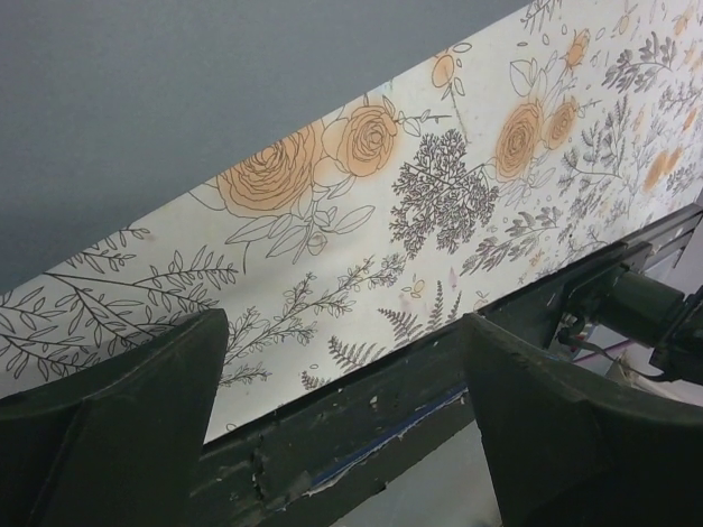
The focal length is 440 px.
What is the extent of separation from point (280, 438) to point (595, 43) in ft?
0.86

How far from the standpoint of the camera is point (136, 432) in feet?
0.28

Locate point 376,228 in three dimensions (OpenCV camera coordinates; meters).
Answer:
(0.010, -0.015, 0.184)

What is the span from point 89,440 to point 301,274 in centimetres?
10.3

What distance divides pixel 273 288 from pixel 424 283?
0.308 ft

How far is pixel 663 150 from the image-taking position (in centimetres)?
39.4

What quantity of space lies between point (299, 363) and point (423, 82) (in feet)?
0.41

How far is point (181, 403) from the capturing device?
11.0 cm

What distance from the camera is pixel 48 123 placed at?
9.6cm

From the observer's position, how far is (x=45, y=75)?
0.303ft

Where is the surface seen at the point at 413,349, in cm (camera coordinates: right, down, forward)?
(3.6, 5.0, 25.8)

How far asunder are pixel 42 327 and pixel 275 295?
73 mm

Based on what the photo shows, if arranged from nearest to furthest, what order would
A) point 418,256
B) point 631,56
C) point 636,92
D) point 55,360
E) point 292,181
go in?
point 55,360, point 292,181, point 418,256, point 631,56, point 636,92

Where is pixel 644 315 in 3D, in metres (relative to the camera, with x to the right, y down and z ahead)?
(0.271, 0.048, 0.406)

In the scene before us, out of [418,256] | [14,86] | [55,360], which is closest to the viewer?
[14,86]

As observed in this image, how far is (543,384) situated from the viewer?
3.42 inches

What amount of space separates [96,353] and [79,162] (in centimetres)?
5.7

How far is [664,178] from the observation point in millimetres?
432

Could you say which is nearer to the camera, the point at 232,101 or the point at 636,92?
the point at 232,101

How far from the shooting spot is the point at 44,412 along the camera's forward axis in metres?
0.06

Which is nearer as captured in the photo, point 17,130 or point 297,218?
point 17,130

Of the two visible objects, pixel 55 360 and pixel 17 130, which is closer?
pixel 17 130

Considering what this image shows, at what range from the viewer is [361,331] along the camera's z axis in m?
0.21
